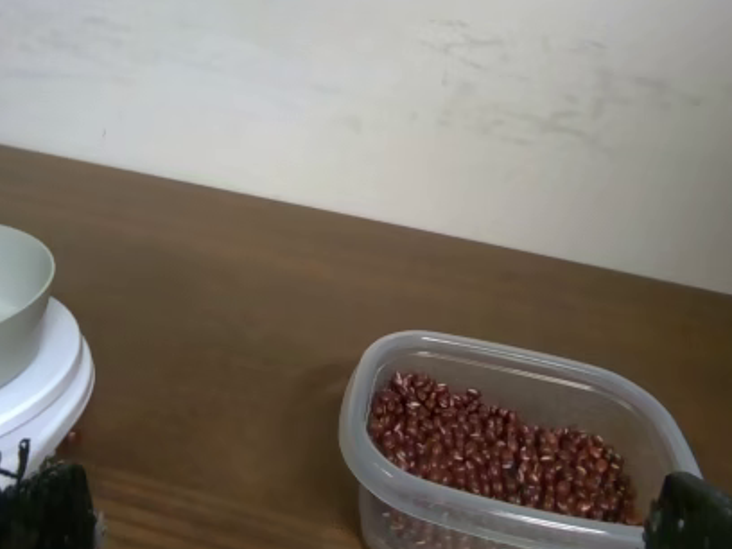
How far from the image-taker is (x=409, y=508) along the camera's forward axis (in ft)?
0.726

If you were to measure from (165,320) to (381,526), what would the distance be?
0.232m

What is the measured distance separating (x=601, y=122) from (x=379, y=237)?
243 mm

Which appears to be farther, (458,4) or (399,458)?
(458,4)

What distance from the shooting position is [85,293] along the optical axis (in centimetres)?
42.8

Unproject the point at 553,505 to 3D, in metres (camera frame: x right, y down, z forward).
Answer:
(0.086, 0.106, 0.262)

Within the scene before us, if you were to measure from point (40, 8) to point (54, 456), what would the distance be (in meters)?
0.485

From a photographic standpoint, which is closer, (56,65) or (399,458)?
(399,458)

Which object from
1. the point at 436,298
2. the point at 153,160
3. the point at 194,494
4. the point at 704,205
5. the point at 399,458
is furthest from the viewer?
the point at 153,160

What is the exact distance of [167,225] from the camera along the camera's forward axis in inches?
21.53

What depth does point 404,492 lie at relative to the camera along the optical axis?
0.730ft

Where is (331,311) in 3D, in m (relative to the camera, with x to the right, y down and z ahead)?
(-0.027, 0.029, 0.460)

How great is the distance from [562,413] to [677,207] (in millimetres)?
370

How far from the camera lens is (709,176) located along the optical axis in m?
0.565

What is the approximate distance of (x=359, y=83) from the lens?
57.2cm

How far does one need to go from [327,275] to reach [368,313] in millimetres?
63

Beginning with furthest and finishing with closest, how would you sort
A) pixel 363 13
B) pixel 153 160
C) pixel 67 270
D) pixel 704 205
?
1. pixel 153 160
2. pixel 704 205
3. pixel 363 13
4. pixel 67 270

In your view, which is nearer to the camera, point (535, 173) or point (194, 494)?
point (194, 494)

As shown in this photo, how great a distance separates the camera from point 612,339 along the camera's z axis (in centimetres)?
49.2

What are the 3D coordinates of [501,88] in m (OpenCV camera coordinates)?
(0.130, -0.178, 0.556)

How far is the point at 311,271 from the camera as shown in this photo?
0.511 meters

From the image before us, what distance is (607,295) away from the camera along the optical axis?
0.566m

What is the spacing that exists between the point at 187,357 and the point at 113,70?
1.214 ft
